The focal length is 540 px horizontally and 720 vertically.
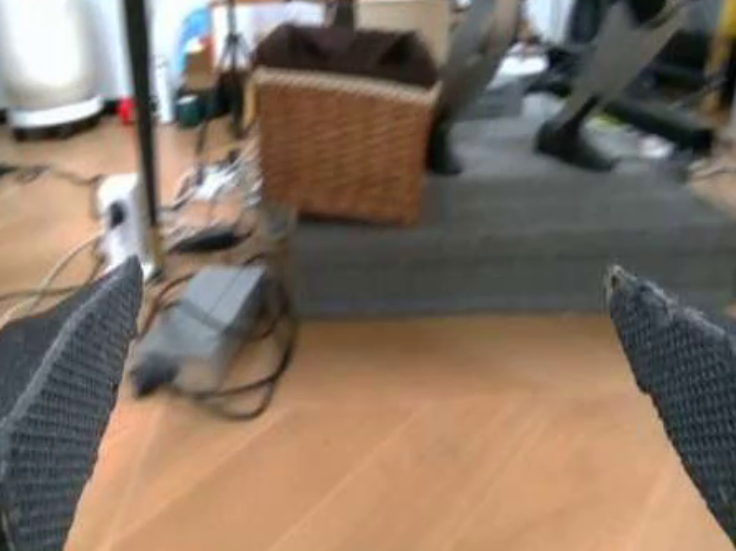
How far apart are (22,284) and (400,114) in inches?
33.78

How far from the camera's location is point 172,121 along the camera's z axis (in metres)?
2.320

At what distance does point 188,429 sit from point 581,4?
208.0cm

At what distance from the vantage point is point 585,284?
959mm

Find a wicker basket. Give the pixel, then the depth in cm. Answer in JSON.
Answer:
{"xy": [345, 132], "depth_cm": 92.4}

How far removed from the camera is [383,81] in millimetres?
902

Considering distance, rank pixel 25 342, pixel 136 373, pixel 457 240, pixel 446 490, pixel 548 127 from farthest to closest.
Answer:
pixel 548 127 > pixel 457 240 > pixel 136 373 > pixel 446 490 > pixel 25 342

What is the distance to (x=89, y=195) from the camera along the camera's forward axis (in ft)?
5.159

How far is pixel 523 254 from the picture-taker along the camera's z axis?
3.089ft

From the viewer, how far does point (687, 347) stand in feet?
0.330

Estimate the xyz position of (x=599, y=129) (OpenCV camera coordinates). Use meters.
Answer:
(0.612, -0.292, 1.476)

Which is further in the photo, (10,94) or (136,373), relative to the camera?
(10,94)

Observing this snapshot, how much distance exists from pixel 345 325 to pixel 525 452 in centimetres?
35.6

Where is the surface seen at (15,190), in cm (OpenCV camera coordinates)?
(-115.8, -21.0, 164.1)

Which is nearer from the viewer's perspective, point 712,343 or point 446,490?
point 712,343

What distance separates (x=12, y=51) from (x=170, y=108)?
0.640 meters

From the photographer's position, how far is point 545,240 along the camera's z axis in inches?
36.82

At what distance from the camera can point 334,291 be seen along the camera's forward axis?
3.124ft
